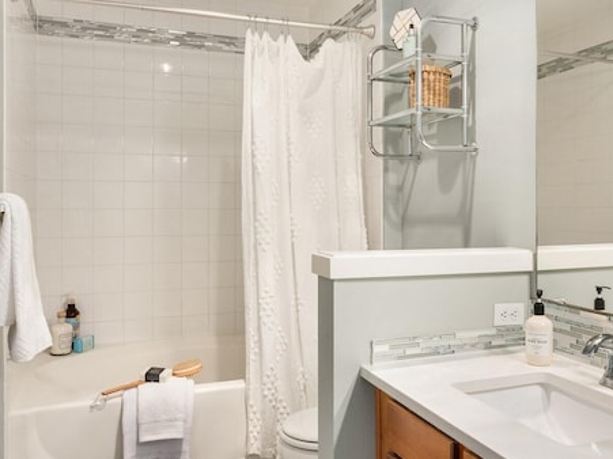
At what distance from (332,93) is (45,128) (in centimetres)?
171

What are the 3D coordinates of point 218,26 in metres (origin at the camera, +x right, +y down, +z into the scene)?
(-0.54, -1.26, 3.44)

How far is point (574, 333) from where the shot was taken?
1.53 meters

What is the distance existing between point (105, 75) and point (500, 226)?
8.12 feet

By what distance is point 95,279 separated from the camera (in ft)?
10.9

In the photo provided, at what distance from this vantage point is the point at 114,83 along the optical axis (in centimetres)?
330

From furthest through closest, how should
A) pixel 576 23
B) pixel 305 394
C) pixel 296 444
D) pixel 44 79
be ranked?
pixel 44 79
pixel 305 394
pixel 296 444
pixel 576 23

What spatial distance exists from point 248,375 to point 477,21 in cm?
170

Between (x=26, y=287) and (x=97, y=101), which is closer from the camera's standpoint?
(x=26, y=287)

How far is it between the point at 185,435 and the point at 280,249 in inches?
33.6

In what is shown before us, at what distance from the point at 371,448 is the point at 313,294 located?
3.13 ft

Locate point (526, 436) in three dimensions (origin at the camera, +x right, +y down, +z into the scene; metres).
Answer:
(0.42, 0.39, 1.03)

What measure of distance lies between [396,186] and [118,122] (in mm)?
1760

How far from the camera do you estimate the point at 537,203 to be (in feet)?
5.45

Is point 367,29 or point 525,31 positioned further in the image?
point 367,29

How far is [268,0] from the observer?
11.1 ft

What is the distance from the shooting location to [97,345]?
10.8 feet

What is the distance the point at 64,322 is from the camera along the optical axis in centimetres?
315

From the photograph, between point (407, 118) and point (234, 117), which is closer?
point (407, 118)

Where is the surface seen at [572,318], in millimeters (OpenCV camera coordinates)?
(766, 256, 1535)

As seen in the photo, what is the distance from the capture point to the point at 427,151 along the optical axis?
228cm

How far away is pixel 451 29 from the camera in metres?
2.08

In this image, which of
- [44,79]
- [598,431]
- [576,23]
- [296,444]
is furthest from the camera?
[44,79]
